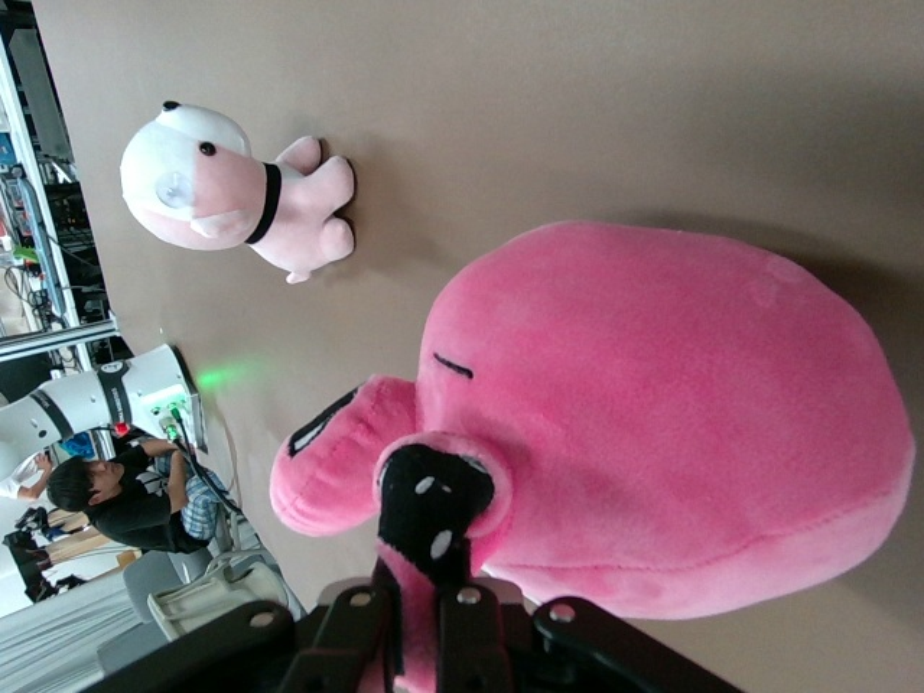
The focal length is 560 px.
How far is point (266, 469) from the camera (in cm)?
93.7
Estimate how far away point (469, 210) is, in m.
0.401
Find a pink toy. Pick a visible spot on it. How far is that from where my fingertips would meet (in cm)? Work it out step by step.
Where the fingertips would meet: at (428, 552), depth: about 16.4 cm
Pink toy: at (666, 422), depth: about 16.0 cm
Forward = object depth - fingertip depth = 16.0 - 16.4 = -0.4 cm
Right of the fingertips: about 6.8 cm
Down from the fingertips: about -3.9 cm
Straight-line distance = sqrt(forward^2 + right^2 + down^2) = sqrt((-0.4)^2 + 6.8^2 + (-3.9)^2) = 7.8 cm
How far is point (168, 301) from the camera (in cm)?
112.0
